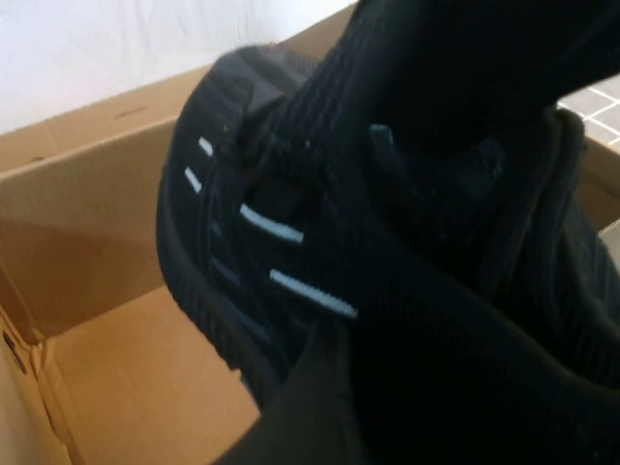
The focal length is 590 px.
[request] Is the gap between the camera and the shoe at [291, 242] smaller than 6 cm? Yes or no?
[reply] No.
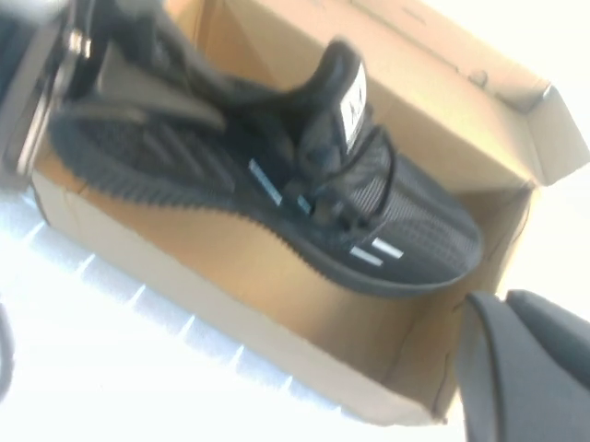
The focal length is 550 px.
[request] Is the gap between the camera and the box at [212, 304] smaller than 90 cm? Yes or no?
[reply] Yes.
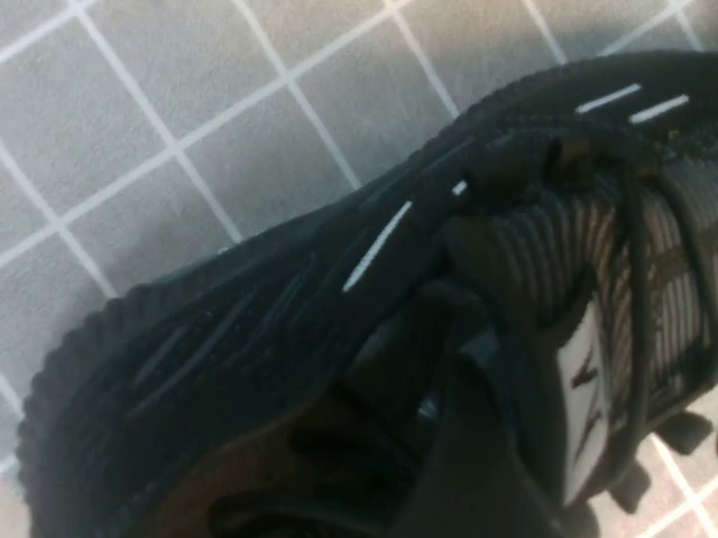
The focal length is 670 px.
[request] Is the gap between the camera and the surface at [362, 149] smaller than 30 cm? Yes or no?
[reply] Yes.
